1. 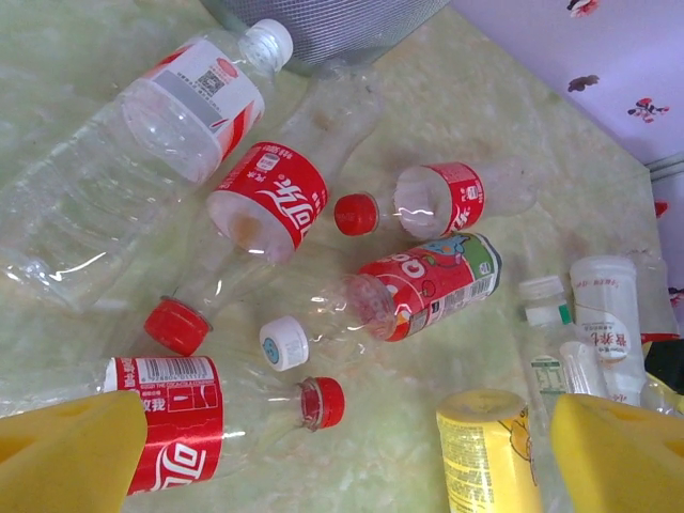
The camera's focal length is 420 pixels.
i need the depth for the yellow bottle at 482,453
Roughly 11.1 in.
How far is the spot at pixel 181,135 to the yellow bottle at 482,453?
About 10.8 in.
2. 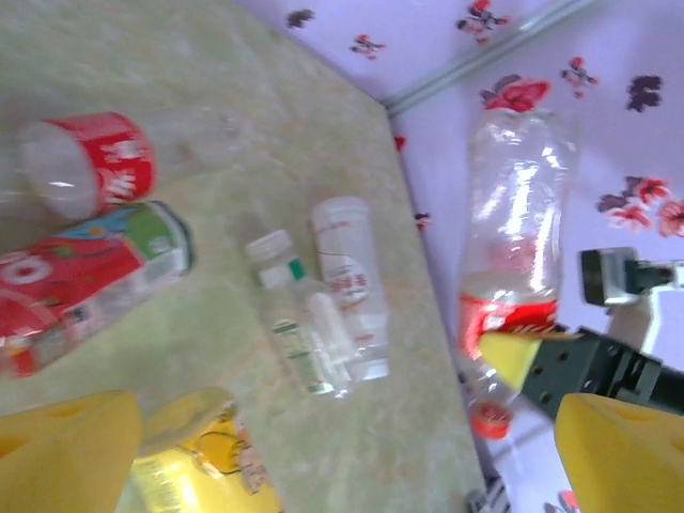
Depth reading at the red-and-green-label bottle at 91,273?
I'd estimate 8.8 in.
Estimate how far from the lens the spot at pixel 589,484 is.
Maybe 3.1 in.
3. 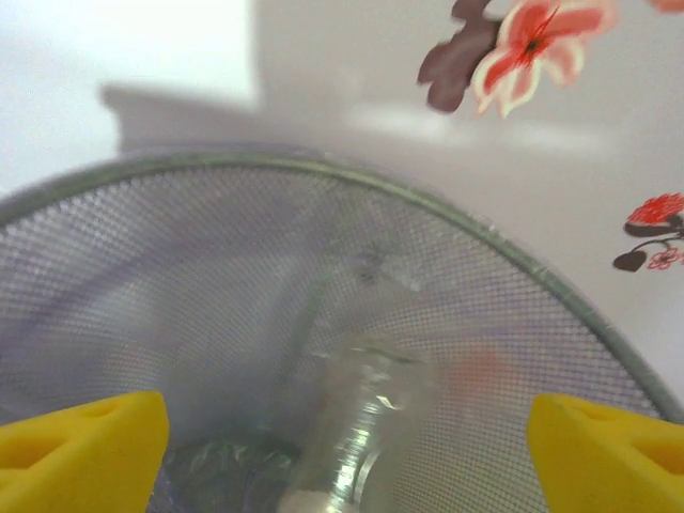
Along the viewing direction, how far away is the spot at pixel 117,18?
That's 6.2 in.
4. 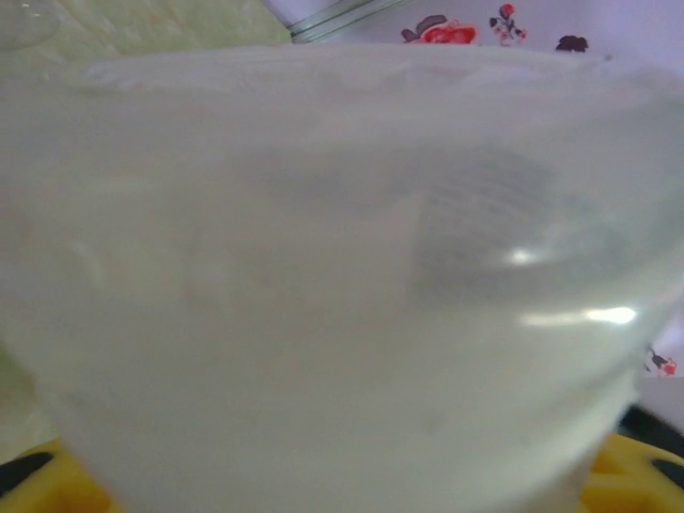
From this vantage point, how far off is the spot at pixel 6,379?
8.1 in or so.
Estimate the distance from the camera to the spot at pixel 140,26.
13.8 in, roughly.
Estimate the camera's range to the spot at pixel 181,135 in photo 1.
8.7 in.
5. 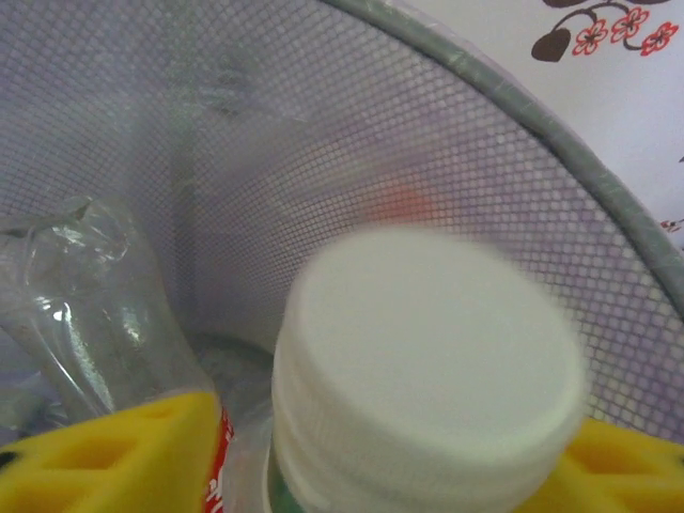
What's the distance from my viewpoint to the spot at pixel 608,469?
Close to 2.8 in.
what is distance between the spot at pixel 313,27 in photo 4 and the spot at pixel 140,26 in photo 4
Somewhere around 16.5 in.
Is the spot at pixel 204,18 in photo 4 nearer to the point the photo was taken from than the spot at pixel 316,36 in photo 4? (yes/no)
Yes
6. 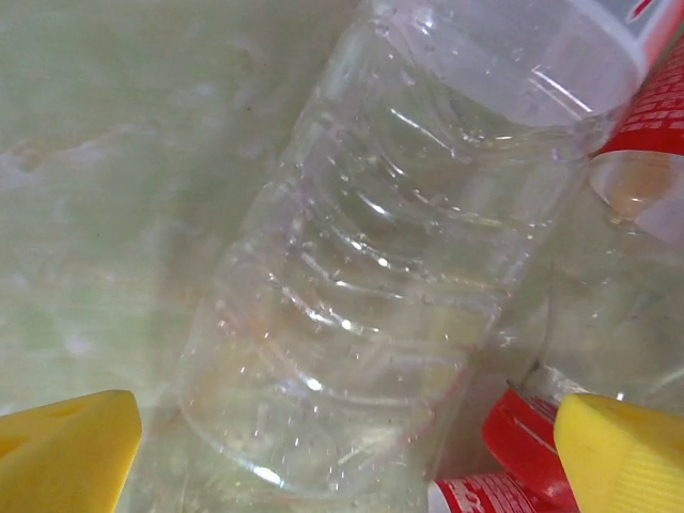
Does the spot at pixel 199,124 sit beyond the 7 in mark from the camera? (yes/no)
No
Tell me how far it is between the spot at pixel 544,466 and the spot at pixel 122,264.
Around 5.4 in, point to point.
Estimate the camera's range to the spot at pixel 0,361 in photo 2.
I'd say 7.6 in.
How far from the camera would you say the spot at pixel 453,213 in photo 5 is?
Maybe 6.8 in.
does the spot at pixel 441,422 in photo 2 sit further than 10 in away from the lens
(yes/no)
Yes
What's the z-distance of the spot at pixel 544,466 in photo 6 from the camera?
Somewhere near 4.1 in.
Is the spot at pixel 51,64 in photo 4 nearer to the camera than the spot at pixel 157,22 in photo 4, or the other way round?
The spot at pixel 51,64 in photo 4 is closer to the camera.
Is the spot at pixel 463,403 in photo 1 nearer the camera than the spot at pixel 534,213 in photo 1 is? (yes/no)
Yes
